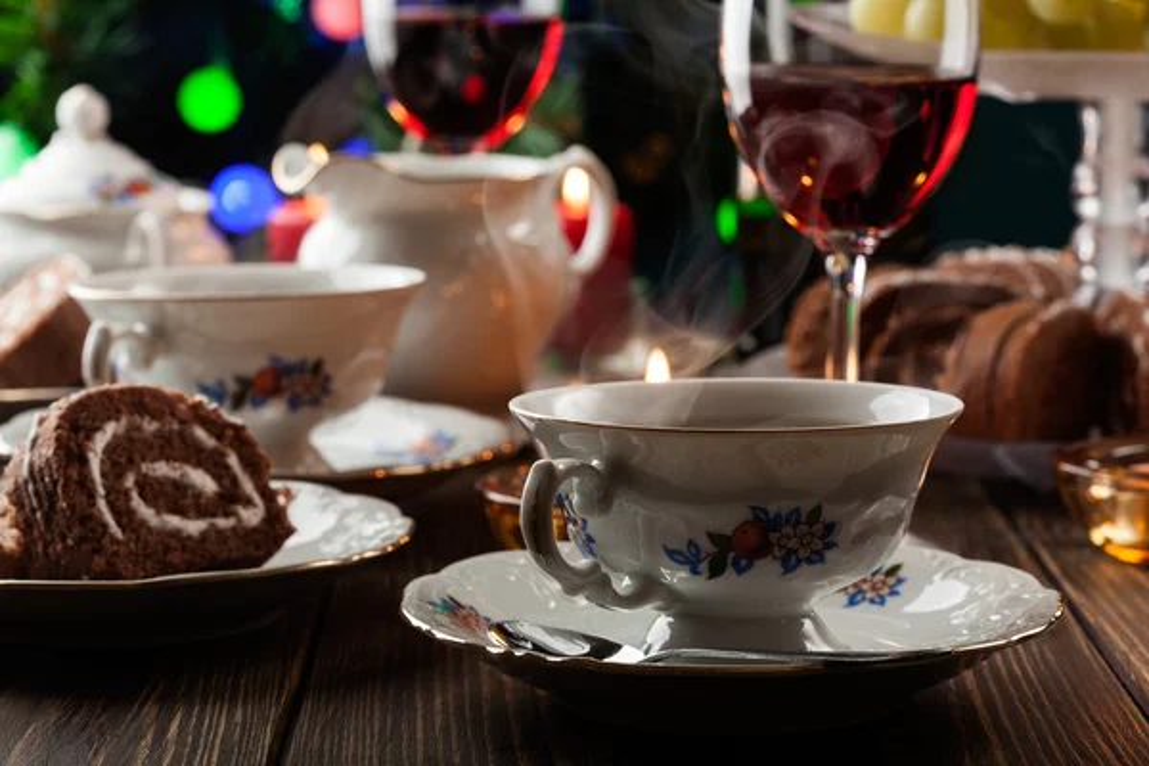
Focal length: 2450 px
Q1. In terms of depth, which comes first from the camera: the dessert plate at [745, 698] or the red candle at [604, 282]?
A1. the dessert plate

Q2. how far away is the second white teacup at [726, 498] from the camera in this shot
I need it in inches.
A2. roughly 22.5 in

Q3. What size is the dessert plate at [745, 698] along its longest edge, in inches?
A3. roughly 6.1 in

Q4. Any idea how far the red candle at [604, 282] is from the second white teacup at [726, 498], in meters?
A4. roughly 0.499 m

